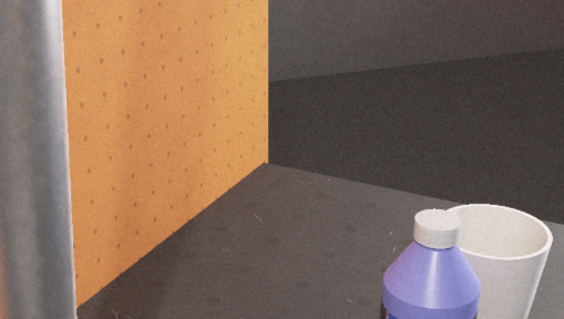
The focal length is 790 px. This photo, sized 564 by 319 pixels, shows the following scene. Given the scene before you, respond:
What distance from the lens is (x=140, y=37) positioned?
0.698 meters

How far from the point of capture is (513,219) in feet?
2.039

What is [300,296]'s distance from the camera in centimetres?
70.4

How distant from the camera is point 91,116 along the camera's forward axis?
65.6 cm

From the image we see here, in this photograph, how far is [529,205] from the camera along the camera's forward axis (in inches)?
98.67

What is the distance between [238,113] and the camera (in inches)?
35.12

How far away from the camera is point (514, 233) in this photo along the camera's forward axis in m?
0.623

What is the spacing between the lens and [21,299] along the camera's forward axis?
0.371 metres

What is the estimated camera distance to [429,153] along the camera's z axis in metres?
2.887
